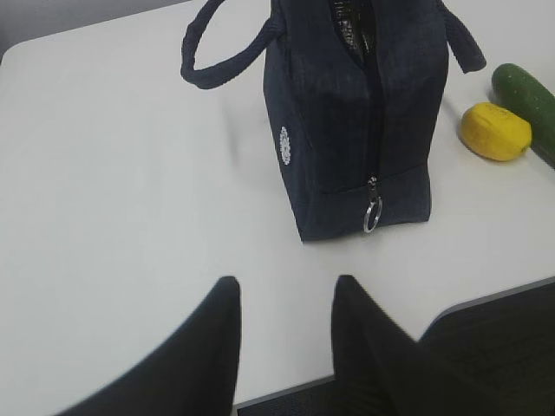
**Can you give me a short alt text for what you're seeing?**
Gripper facing items on a white table

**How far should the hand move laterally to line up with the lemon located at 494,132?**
219 millimeters to the right

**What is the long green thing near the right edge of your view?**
It looks like a cucumber or a similar green vegetable.

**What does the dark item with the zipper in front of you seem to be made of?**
Dark blue fabric

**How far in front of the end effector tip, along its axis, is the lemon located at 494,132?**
about 338 millimeters

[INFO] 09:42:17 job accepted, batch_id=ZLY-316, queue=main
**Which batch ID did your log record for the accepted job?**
ZLY-316

